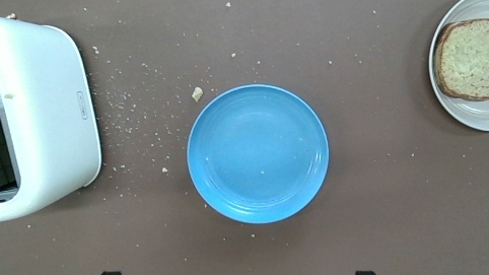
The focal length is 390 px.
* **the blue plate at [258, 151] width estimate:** 197 mm
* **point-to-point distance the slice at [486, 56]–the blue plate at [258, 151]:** 340 mm
